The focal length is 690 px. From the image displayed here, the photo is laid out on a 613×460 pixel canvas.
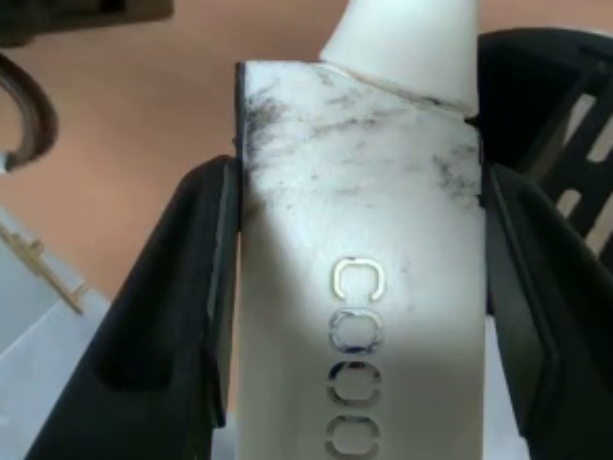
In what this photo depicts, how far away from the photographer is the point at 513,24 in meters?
0.591

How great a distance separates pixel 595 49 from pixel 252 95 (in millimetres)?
199

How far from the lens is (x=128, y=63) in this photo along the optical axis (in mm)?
648

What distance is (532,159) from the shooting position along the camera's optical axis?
0.263 meters

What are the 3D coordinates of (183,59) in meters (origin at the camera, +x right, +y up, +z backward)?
(-0.116, 0.162, -0.640)

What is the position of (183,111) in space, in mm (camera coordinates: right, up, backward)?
(-108, 105, -597)

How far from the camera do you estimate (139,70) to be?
2.103ft

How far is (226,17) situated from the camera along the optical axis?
66.6 cm

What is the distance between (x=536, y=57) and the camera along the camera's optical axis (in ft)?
0.921

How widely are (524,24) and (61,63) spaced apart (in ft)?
1.435

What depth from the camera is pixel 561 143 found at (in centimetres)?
26.9

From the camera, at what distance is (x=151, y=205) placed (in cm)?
53.8

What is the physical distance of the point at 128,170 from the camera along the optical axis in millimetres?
565

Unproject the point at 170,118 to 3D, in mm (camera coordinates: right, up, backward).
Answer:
(-119, 99, -595)
